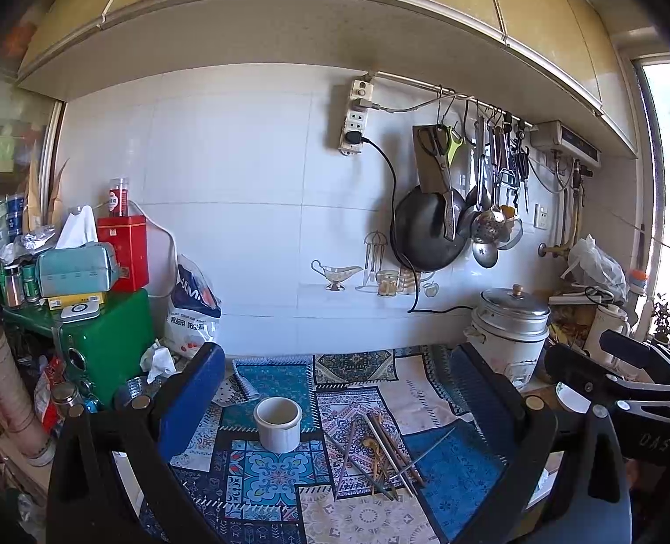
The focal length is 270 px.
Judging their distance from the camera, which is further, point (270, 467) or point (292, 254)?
point (292, 254)

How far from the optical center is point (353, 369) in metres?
0.760

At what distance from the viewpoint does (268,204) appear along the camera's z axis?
2.096 feet

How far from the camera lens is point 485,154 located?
58.3cm

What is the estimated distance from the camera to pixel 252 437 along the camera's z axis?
18.95 inches

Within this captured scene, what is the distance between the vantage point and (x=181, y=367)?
22.32 inches

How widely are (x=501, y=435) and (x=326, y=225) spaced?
0.637 m

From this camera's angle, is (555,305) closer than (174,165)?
No

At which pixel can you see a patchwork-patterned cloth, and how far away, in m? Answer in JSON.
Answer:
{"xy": [267, 473], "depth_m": 0.393}

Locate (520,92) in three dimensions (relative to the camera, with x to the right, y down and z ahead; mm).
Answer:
(476, -461, 455)

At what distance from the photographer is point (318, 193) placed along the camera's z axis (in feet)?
2.133

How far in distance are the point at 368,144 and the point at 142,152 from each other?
2.024ft

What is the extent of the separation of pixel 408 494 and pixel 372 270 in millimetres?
550

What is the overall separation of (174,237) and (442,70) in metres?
0.802

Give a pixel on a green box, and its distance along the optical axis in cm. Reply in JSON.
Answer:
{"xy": [113, 337], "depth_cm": 42.0}

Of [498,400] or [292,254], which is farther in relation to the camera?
[292,254]

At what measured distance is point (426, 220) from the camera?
24.46 inches

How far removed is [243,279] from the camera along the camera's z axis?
2.211 ft

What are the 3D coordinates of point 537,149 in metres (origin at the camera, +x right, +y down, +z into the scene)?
(0.729, -0.438, 0.697)

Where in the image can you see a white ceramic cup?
(278, 424)
